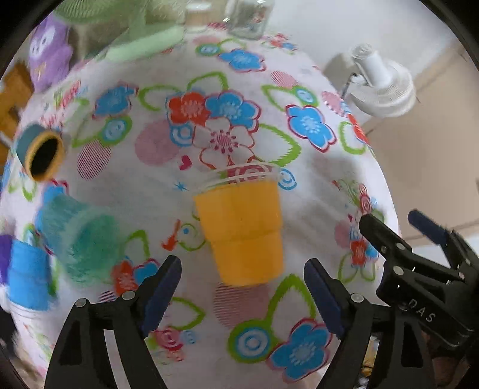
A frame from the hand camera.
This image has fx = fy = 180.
<question>I need the width of the orange cup at (238, 207).</question>
<answer>About 2.2in across.</answer>
<question>Range to the orange cup at (238, 207)?</question>
<answer>I'd estimate 4.5in.</answer>
